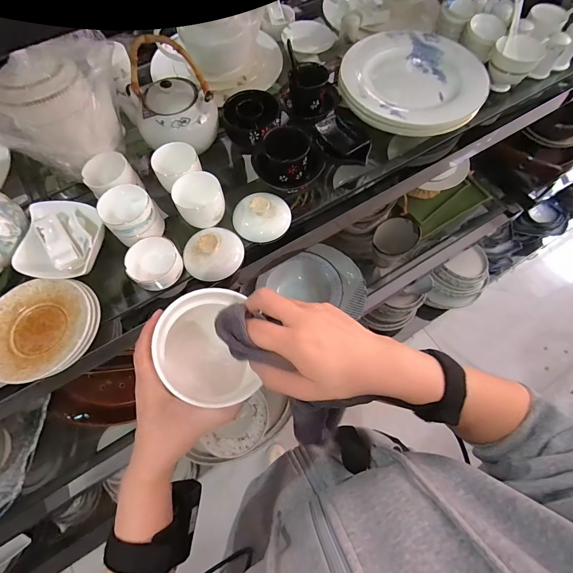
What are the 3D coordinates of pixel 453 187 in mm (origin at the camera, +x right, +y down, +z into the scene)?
(476, -283, 907)

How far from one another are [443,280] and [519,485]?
3.443ft

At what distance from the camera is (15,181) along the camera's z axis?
56.8 centimetres

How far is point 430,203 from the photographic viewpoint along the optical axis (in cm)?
94.5

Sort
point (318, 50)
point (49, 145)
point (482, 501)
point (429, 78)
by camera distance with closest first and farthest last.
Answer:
point (482, 501) < point (49, 145) < point (429, 78) < point (318, 50)

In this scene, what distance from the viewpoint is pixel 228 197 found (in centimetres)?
73.3

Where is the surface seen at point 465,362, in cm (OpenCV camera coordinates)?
(78.4, 33.5, 140.0)

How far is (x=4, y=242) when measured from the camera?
459 mm

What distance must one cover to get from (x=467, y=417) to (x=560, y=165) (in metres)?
1.023

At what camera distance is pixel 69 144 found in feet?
1.638

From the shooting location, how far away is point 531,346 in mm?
1377

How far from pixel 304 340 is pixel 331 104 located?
0.548 meters

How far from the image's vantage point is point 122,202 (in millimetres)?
492

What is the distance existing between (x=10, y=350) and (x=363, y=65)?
29.91 inches

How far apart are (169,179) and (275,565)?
1.656 feet

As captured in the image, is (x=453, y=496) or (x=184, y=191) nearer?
(x=453, y=496)

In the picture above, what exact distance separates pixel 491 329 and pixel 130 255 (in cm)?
146.2

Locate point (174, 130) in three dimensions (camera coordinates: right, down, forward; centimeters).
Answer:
(-18.4, -25.8, 52.7)

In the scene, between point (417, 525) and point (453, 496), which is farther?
point (453, 496)

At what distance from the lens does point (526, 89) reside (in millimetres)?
671

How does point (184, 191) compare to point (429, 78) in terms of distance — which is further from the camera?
point (429, 78)

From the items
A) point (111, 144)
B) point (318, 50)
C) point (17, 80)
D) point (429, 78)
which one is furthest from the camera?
point (318, 50)

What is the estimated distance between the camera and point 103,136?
52.5cm
